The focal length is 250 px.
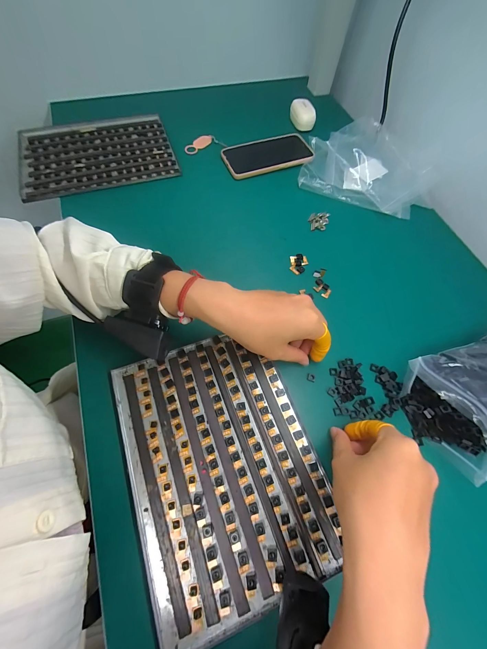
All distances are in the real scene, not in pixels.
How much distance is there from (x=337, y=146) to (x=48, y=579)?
64.6cm

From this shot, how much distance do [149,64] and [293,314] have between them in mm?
898

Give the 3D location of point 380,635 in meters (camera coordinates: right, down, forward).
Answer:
(0.072, 0.163, 0.131)

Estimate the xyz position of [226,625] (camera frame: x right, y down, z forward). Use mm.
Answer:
(-14, 249, 206)

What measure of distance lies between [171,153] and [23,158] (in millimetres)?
242

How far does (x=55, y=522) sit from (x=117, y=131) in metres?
0.58

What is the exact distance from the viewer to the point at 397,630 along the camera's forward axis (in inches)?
5.28

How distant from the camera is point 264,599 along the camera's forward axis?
0.21 meters

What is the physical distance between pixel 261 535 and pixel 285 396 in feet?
0.43

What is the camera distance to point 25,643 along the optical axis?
5.24 inches

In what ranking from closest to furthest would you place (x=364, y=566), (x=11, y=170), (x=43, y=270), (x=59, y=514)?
(x=364, y=566)
(x=59, y=514)
(x=43, y=270)
(x=11, y=170)

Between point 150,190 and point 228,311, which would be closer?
point 228,311

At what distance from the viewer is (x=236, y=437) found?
0.27m

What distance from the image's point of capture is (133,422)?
267mm

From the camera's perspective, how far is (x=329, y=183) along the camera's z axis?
0.44 m

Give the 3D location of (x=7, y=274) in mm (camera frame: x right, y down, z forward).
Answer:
(-198, -42, 210)

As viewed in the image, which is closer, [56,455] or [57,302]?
[56,455]

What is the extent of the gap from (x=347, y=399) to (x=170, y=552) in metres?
0.23

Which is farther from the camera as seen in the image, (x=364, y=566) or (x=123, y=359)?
(x=123, y=359)

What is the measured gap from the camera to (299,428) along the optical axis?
10.73 inches

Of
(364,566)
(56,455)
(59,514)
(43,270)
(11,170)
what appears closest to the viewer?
(364,566)

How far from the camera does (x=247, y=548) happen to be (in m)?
0.23

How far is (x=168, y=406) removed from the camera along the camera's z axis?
275 mm
